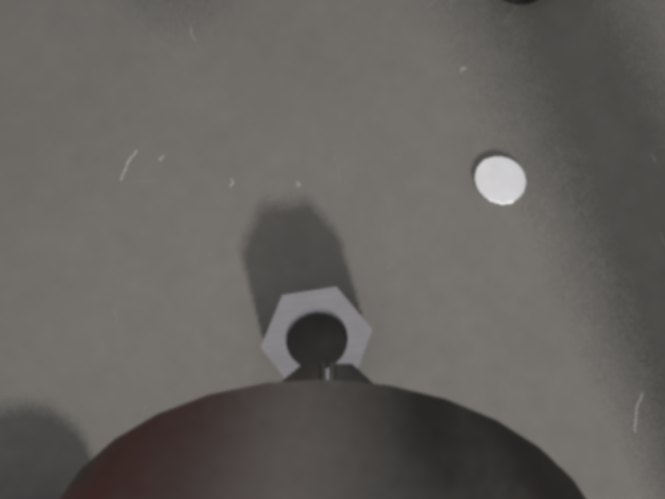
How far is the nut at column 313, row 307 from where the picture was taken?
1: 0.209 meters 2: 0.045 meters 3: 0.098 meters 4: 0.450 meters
1
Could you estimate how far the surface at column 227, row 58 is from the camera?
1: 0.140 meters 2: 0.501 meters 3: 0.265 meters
3
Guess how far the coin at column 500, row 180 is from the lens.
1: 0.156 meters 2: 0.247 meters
2
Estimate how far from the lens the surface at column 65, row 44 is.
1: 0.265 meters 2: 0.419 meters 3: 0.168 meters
1
